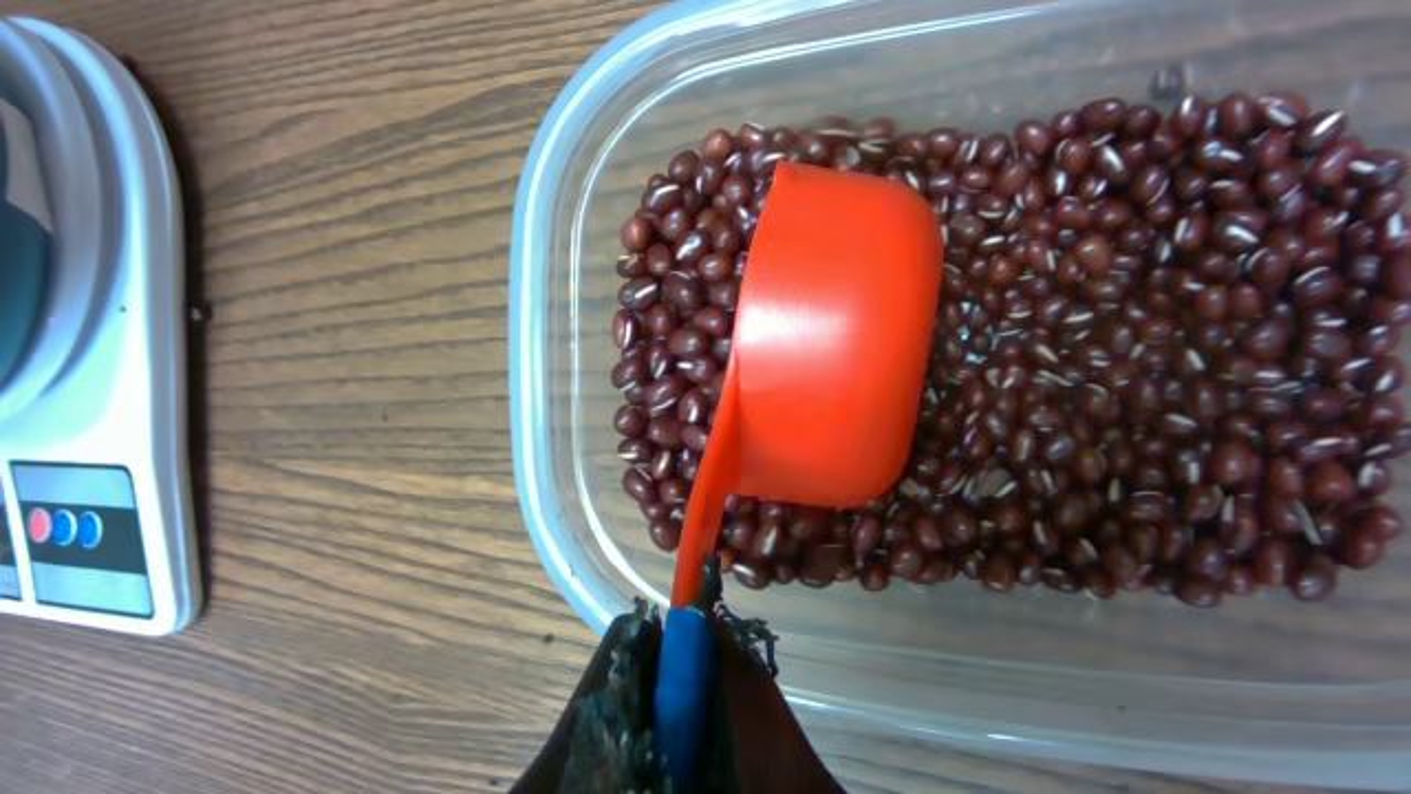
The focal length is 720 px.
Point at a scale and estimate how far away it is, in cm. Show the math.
Position in the image: (100, 565)
Opposite edges: (100, 47), (100, 627)
Size in the image = 627 − 47 = 580 px
Real size ≈ 20.5 cm
Depth = focal length × real size / size in the image = 720 × 20.5 / 580 = 25.4 cm
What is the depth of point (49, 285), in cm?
22.3
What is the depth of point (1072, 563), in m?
0.133
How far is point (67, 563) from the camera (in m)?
0.260
